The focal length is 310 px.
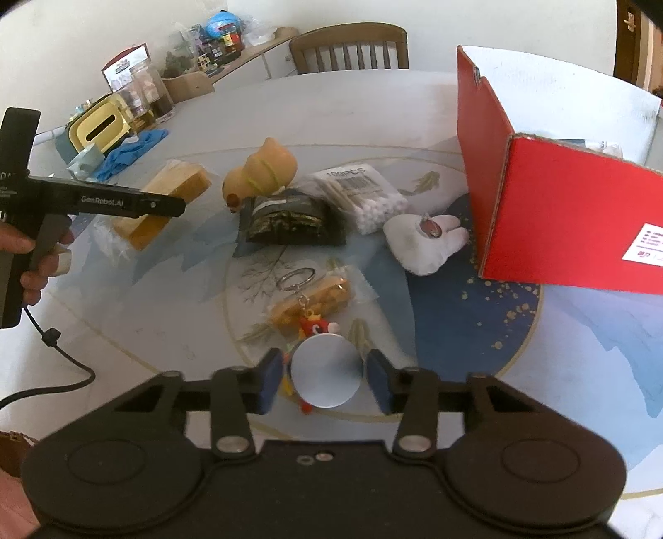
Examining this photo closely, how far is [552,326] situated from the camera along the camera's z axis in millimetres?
155

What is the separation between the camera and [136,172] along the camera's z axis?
447mm

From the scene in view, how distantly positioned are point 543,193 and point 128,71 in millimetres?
913

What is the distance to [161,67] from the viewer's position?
0.70 m

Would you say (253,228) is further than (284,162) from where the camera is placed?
No

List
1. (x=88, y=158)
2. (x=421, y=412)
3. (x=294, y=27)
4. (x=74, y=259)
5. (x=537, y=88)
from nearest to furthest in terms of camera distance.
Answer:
(x=421, y=412) < (x=537, y=88) < (x=74, y=259) < (x=88, y=158) < (x=294, y=27)

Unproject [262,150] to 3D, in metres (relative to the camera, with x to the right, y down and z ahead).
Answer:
(-0.058, -0.123, 0.263)

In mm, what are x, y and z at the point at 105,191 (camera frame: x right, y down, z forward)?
(-155, -65, 171)

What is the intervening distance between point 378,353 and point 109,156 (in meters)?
0.63

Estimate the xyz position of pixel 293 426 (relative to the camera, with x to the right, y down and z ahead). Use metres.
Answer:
(-0.018, 0.081, 0.161)

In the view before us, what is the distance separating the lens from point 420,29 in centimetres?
79.0

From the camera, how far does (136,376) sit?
0.661ft

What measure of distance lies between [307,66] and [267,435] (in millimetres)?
1232

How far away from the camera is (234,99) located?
1.750 feet

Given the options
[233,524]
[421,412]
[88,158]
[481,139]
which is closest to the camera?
[233,524]

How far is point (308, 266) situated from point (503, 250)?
0.443 feet

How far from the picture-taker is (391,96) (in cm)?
38.0

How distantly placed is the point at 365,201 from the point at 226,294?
0.409 feet

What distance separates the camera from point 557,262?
15.1 centimetres

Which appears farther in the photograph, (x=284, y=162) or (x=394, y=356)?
(x=284, y=162)

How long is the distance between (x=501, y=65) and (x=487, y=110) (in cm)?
14.5

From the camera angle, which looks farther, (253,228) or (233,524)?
(253,228)

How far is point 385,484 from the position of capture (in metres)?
0.05
